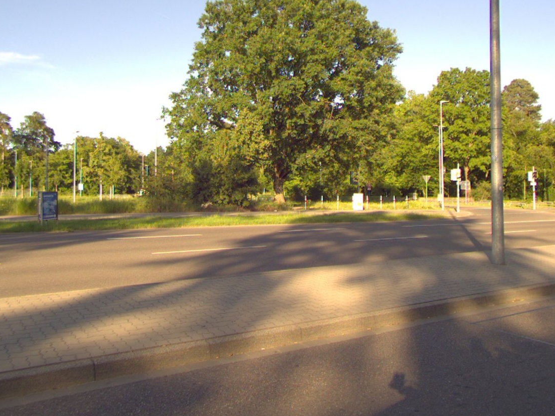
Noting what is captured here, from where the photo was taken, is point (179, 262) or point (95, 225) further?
point (95, 225)

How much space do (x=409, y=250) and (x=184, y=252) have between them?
472 cm

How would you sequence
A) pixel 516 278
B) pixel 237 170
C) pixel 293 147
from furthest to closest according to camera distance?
1. pixel 293 147
2. pixel 237 170
3. pixel 516 278

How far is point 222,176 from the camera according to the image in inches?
1160

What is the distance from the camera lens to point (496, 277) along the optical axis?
7.52 meters

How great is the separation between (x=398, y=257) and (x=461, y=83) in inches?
3170

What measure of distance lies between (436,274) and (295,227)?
8544 mm

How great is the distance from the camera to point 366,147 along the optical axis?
4844 centimetres

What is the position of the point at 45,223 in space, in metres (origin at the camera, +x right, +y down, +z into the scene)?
(-7.58, 0.51, 15.48)

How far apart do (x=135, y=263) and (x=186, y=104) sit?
4109 cm

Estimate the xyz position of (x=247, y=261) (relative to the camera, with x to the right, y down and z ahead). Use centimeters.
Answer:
(-56, 91, 883)

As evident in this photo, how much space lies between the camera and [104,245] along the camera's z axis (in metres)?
10.8

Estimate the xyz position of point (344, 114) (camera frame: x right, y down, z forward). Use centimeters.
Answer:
(564, -773, 4308)

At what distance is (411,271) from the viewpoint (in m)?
7.52

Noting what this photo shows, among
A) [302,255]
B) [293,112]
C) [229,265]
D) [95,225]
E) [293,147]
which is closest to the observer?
[229,265]

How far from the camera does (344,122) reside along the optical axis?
42717 millimetres

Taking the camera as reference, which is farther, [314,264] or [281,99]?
[281,99]

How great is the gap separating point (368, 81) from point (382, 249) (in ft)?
105

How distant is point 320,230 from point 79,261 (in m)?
8.44

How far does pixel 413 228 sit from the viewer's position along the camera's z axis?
16.6m

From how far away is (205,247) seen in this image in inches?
417

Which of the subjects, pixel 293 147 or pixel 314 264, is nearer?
pixel 314 264

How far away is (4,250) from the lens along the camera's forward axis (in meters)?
9.50
